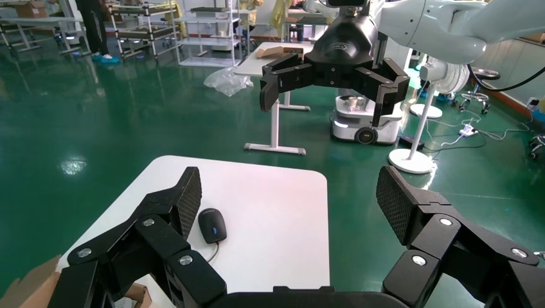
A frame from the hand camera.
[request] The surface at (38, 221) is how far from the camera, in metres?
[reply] 2.043
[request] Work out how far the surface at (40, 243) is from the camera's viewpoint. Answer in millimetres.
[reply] 1886
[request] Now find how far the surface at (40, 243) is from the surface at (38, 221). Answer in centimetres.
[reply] 24.2
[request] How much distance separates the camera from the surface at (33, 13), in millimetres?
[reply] 5367
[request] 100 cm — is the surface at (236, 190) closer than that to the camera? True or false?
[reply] true
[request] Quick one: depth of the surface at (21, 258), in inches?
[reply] 70.1
